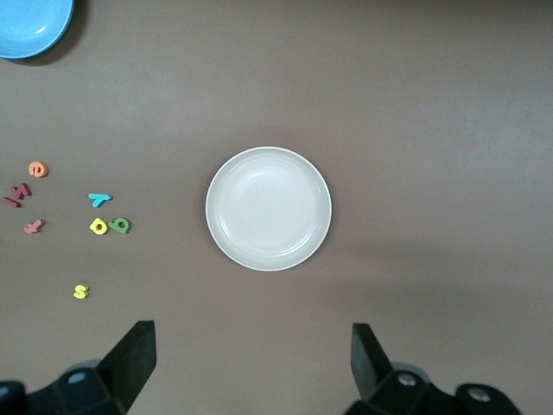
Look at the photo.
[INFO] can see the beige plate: Yes
